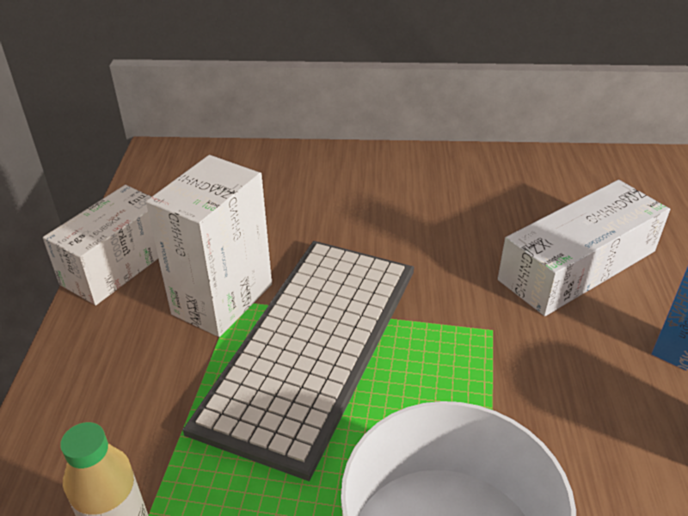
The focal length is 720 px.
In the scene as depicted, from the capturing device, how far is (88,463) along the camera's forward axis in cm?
50.0

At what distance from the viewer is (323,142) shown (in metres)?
1.08

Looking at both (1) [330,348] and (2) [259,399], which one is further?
(1) [330,348]

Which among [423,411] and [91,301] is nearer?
[423,411]

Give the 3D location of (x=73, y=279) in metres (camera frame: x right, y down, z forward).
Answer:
(-0.306, 0.025, 0.811)

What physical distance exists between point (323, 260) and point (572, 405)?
31.9 cm

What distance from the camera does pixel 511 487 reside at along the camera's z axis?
2.018ft

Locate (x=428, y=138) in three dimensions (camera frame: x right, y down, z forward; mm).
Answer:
(128, -180, 1080)

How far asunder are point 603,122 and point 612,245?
1.052 feet

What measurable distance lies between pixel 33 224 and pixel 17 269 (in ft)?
0.29

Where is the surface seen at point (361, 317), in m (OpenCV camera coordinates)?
(0.019, 0.065, 0.773)

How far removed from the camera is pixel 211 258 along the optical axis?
712 mm

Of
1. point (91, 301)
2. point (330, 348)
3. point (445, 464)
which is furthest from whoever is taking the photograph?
point (91, 301)

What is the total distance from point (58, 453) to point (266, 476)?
7.75 inches

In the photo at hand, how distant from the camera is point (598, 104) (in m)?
1.03

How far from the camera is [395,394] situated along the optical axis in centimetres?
71.6

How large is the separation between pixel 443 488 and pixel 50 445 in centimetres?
36.7

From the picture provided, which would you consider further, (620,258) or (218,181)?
(620,258)

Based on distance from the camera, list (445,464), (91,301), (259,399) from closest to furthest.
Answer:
(445,464)
(259,399)
(91,301)

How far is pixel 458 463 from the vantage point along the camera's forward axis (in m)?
0.64

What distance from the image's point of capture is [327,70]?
39.91 inches

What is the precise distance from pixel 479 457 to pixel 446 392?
0.10 metres

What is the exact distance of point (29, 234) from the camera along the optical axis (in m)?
1.12
